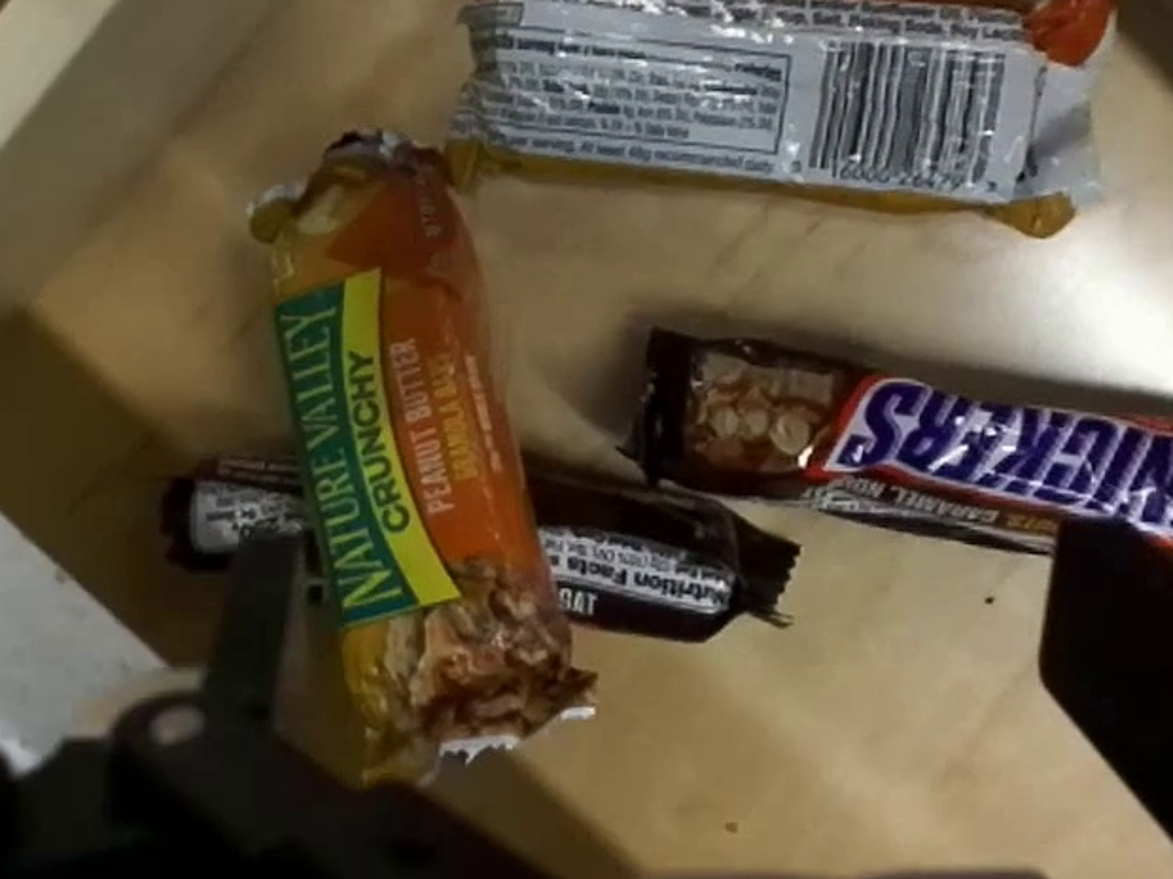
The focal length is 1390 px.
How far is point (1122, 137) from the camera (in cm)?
27.1
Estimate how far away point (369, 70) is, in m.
0.292
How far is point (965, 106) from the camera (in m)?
0.256
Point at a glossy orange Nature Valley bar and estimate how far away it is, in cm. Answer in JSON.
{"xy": [846, 93], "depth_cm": 25.8}
